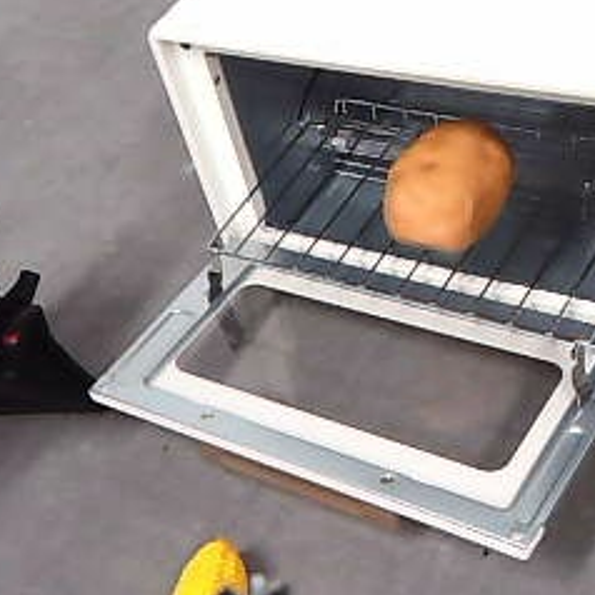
Operator: To set a cup down right next to the round brownish potato, which side of the image should it go on, right or left?
A. right
B. left
Robot: A
Operator: Which border of the image, left or right, is nearer to the round brownish potato?
A. left
B. right
Robot: B
